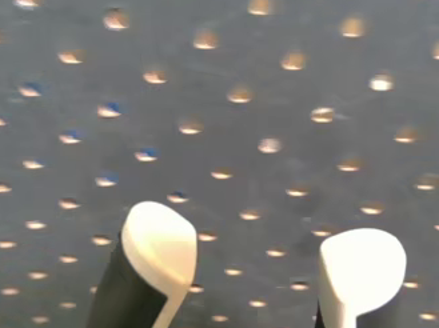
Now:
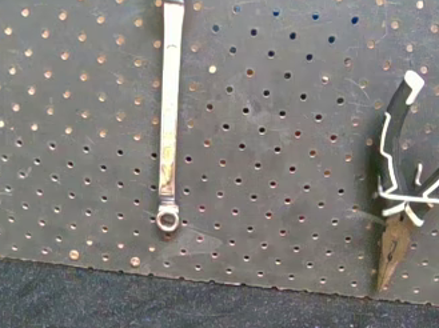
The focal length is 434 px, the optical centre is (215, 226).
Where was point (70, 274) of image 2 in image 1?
out of view
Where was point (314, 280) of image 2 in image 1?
out of view
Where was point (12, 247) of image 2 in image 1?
out of view
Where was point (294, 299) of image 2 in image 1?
out of view
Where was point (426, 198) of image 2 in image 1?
out of view
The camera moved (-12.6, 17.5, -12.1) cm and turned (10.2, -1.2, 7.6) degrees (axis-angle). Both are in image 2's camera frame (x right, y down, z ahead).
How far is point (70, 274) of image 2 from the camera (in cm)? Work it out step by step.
Match in image 1: out of view, so can't triangulate
Estimated depth ≈ 36.0 cm
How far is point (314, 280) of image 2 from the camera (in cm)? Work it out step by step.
Match in image 1: out of view, so can't triangulate
Estimated depth ≈ 35.9 cm
